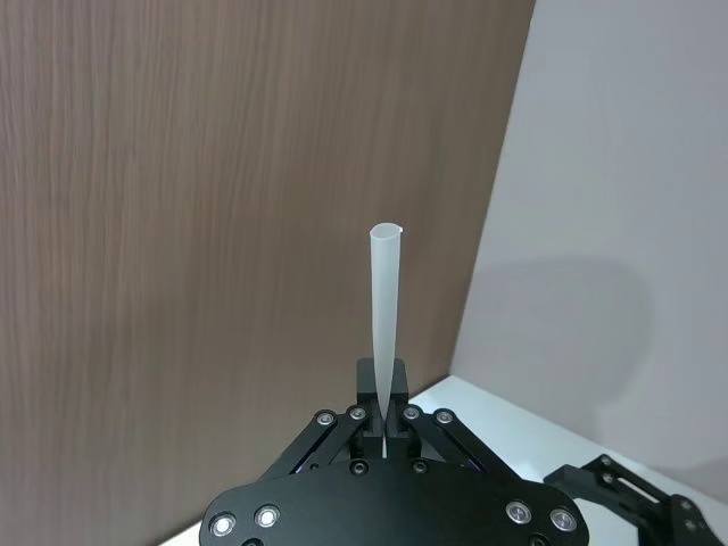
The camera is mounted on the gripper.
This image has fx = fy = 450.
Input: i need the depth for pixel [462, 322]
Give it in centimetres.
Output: 76.9 centimetres.
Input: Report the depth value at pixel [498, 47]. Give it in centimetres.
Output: 58.2 centimetres.
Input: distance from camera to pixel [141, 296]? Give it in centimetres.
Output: 30.7 centimetres.
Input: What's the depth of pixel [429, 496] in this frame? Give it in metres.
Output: 0.115 metres.
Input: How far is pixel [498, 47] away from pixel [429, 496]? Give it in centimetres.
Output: 60.9 centimetres.
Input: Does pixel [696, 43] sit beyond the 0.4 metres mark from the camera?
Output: Yes.
